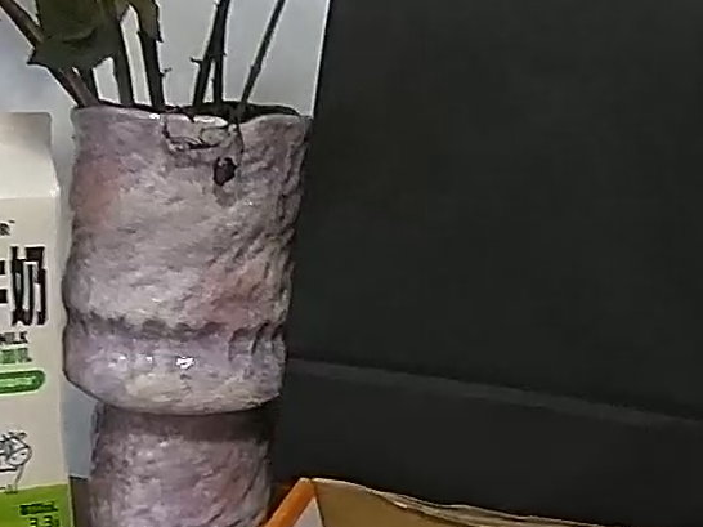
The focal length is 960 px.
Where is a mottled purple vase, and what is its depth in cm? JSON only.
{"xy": [179, 206], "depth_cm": 43.2}
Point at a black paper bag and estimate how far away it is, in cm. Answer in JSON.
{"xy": [573, 201], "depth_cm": 42.9}
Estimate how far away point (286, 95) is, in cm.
54.7
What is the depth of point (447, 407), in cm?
45.5
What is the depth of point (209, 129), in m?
0.424
